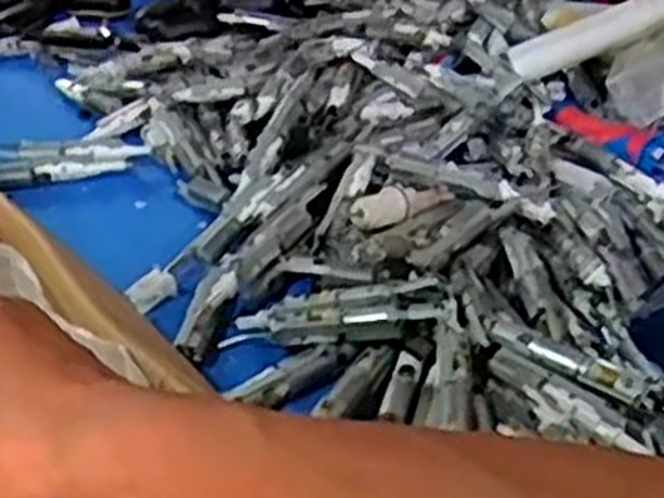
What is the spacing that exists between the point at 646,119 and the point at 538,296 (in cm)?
28.3

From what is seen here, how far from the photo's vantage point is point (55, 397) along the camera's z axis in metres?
0.34

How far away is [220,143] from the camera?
0.81 metres

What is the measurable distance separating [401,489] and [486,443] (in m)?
0.03

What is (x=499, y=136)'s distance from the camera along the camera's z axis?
0.80 metres

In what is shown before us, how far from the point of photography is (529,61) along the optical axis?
2.948 feet

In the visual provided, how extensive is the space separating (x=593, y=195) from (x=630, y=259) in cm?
8.6

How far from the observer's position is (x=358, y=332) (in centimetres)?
60.9

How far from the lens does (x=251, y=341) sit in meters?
0.63

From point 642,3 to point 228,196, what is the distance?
15.28 inches

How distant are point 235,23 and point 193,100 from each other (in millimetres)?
153

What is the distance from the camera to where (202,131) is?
83.7 cm

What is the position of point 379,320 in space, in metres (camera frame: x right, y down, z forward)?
(0.028, 0.042, 0.601)

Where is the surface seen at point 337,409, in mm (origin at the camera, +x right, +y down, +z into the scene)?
(4, 87, 559)

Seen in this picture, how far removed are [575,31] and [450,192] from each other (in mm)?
261

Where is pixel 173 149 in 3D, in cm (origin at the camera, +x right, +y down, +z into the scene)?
(-12.2, -7.7, 80.4)

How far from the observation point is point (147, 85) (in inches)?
34.33

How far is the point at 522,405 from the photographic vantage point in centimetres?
53.2
